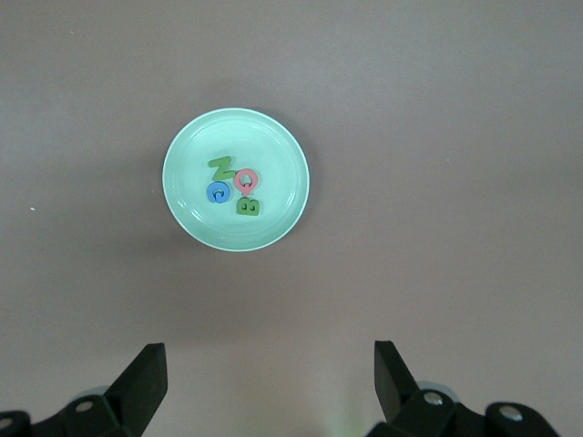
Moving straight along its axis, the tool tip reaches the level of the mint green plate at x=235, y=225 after 0.360 metres.
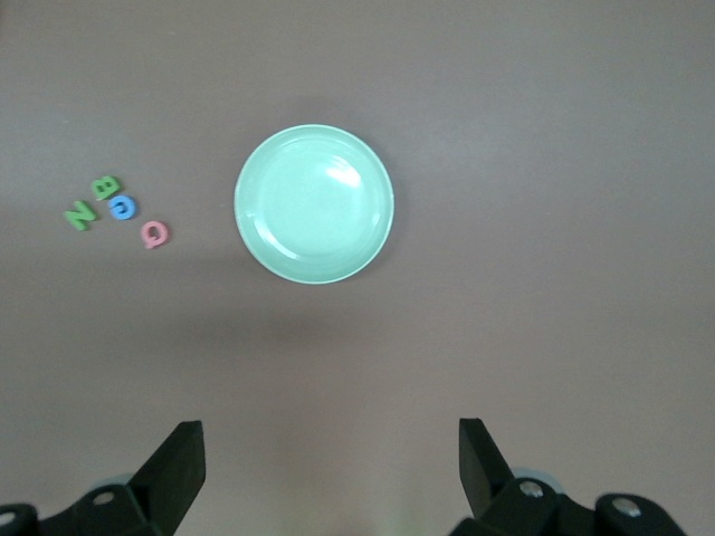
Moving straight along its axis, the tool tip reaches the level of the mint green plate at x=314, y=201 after 0.413 metres.
